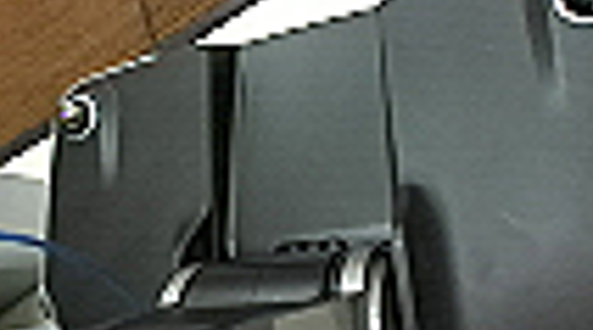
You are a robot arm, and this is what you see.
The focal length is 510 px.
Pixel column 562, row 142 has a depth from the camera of 38.1 centimetres.
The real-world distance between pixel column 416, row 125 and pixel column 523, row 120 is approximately 8.7 centimetres.
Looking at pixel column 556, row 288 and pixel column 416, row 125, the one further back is pixel column 416, row 125.
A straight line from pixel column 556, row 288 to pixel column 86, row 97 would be 52.3 centimetres long.
